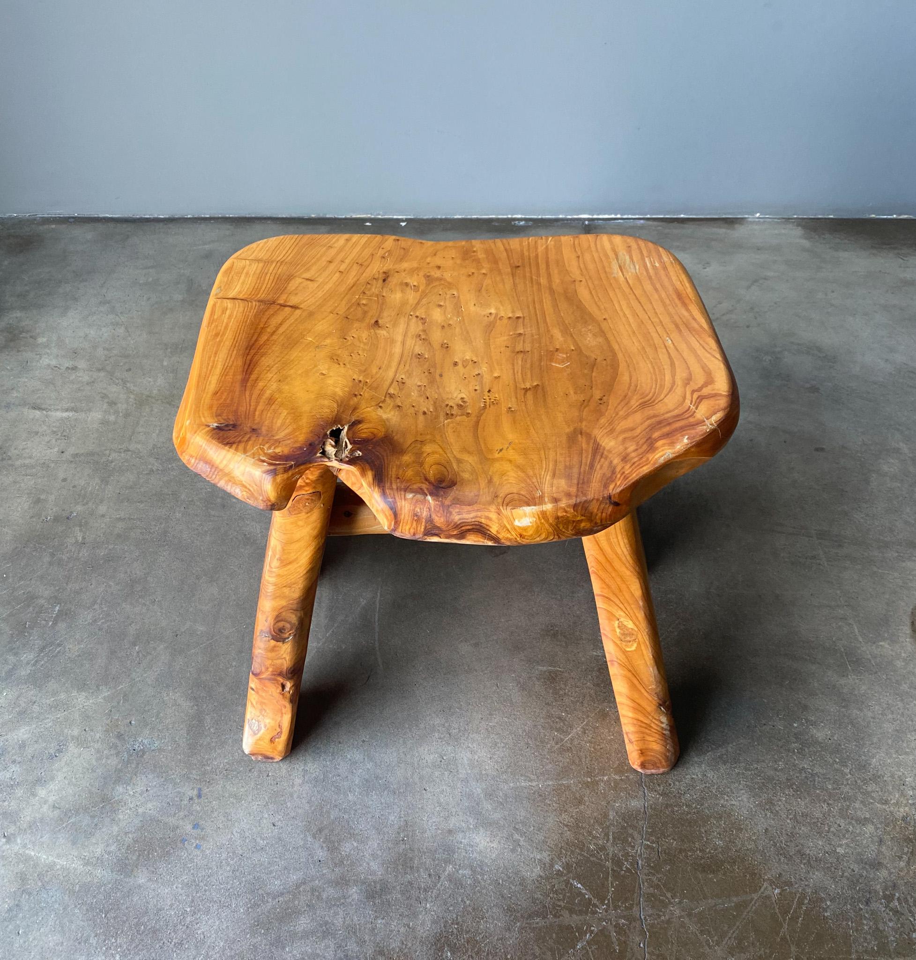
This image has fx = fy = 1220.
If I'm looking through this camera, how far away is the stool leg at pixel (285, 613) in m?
1.29

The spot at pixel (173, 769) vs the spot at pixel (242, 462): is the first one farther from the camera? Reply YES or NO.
YES

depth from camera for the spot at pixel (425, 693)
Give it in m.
1.41

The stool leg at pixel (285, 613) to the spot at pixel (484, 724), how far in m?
0.27

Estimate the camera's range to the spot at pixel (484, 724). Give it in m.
1.38

